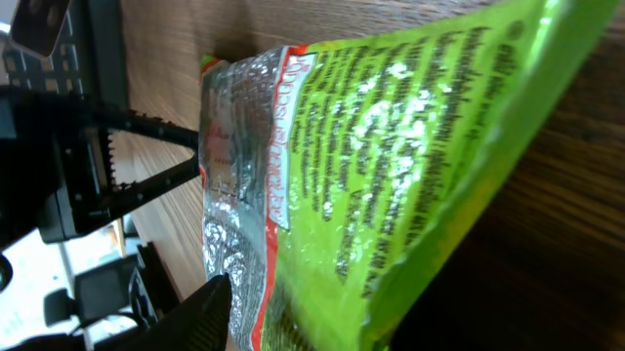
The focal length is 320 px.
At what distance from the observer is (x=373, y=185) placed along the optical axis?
0.208ft

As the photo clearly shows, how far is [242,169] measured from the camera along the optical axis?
117 mm

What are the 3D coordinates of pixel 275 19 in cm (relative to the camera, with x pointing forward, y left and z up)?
(12.3, 1.3, 6.0)

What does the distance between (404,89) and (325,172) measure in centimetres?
2.6

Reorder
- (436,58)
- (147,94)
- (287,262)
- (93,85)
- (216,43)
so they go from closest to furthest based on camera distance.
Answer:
(436,58)
(287,262)
(216,43)
(147,94)
(93,85)

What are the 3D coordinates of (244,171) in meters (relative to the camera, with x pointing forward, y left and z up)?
(0.116, 0.024, 0.001)

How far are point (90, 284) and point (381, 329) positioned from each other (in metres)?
2.696

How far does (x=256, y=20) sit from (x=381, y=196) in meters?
0.107

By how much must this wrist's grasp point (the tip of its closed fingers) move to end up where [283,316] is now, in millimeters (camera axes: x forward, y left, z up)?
(0, 8, -8)

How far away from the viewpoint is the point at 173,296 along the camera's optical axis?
1.216ft

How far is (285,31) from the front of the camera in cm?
12.0

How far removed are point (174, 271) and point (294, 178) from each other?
32.6 centimetres

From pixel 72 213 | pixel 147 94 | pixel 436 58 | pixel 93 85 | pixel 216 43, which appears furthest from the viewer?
pixel 93 85

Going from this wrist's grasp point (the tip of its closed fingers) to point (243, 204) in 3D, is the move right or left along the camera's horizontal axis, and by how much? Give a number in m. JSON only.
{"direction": "left", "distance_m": 0.024}

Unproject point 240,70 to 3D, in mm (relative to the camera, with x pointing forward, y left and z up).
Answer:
(116, 25, 38)

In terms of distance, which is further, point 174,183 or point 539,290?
point 174,183

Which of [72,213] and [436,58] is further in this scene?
[72,213]

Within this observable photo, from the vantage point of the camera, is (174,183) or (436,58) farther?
(174,183)

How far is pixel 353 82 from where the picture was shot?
0.069 m

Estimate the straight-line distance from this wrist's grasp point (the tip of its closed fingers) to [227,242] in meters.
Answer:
0.054

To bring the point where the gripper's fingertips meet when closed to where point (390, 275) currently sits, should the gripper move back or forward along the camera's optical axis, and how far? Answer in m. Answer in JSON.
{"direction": "back", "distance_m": 0.033}

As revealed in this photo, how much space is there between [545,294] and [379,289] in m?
0.036

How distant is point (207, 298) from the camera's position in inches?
2.94

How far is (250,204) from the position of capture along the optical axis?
113 mm

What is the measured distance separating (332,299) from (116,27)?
1.368 ft

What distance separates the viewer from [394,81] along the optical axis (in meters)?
0.061

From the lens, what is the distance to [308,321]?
84 millimetres
